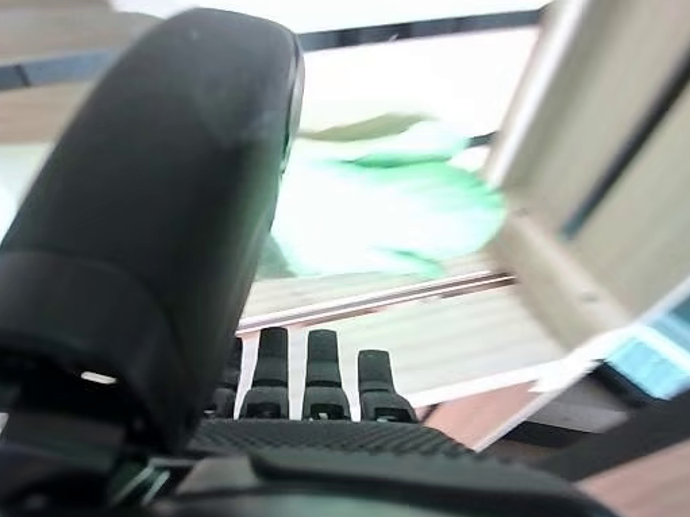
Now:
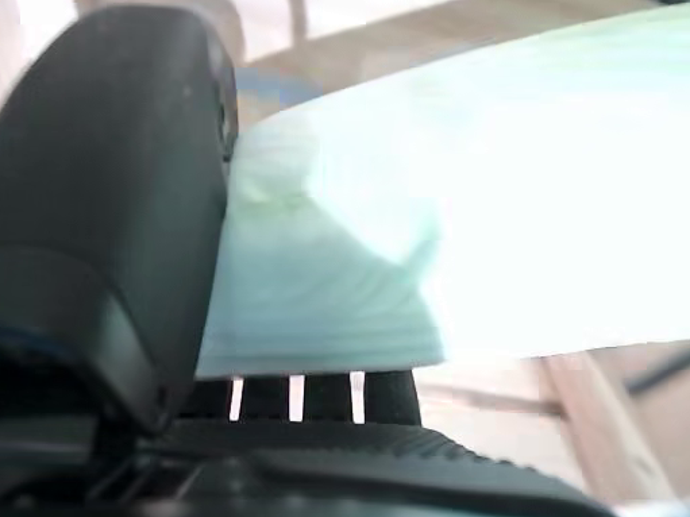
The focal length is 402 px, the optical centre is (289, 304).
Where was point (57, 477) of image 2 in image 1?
on the gripper
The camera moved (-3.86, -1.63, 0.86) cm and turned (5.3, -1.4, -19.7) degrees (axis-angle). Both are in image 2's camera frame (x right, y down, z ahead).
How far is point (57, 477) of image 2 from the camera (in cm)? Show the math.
Match in image 1: it moves with the camera, so can't triangulate
Depth by eye ~ 4.8 cm
